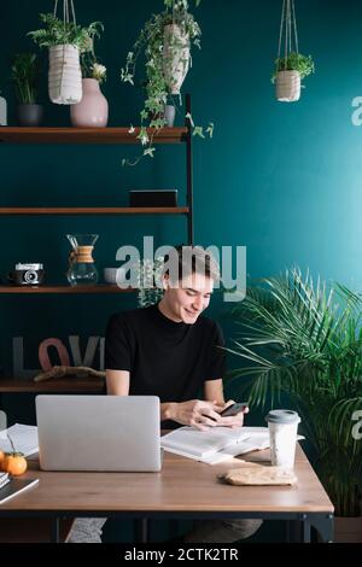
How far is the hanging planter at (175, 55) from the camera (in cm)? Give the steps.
Opposite edges: (176, 24), (176, 94)
Real span ~ 30.2 cm
Span in pixels = 94 - 24 = 70 px
Focal length ~ 710 px
Distance = focal length * real span / span in pixels = 710 * 30.2 / 70 = 306.3 cm
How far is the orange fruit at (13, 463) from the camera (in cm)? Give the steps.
Opposite edges: (0, 464), (27, 464)
Real span ~ 7.7 cm
Span in pixels = 27 - 0 = 27 px
Distance = focal length * real span / span in pixels = 710 * 7.7 / 27 = 202.5 cm
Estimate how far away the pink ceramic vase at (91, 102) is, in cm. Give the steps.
Opposite edges: (89, 78), (89, 127)
Real span ~ 23.7 cm
Span in pixels = 127 - 78 = 49 px
Distance = focal length * real span / span in pixels = 710 * 23.7 / 49 = 343.4 cm
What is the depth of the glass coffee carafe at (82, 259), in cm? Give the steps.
Opposite edges: (82, 234), (82, 283)
Real span ~ 24.2 cm
Span in pixels = 283 - 234 = 49 px
Distance = focal length * real span / span in pixels = 710 * 24.2 / 49 = 350.7 cm
